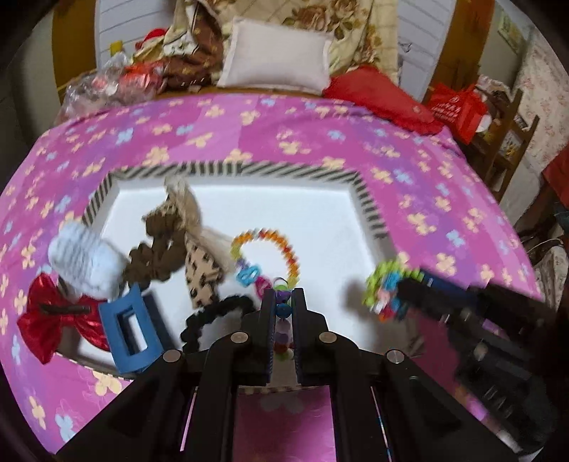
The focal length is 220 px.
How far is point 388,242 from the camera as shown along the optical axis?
0.667 feet

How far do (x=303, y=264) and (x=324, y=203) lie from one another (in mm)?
91

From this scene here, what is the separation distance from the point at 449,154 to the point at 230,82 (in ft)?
2.501

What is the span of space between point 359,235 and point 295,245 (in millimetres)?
79

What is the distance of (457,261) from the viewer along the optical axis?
0.251m

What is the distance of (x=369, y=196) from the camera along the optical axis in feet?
0.774

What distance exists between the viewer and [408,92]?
87.9cm

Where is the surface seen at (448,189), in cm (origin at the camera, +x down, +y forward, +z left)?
(-10.4, 36.3, -34.8)

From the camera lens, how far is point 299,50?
1.949 ft

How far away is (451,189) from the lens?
0.368 m

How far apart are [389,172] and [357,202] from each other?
148 millimetres

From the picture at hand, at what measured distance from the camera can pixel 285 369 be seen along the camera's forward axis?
15.4 centimetres

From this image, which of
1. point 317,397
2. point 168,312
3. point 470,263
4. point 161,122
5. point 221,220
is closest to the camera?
point 317,397

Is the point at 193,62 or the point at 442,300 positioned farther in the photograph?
the point at 193,62

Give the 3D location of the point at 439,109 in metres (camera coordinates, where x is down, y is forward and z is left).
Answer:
(-0.698, 0.806, -0.835)

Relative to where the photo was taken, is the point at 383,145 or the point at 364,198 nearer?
the point at 364,198

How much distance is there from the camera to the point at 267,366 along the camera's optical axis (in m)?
0.068

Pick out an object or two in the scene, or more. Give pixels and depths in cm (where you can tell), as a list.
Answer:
- white scrunchie [85,259]
- striped-rim white tray [234,166]: 24.1 cm
- orange bead bracelet [280,245]
- black scrunchie [213,316]: 16.4 cm
- multicoloured bead bracelet [282,320]
- red bow [49,320]
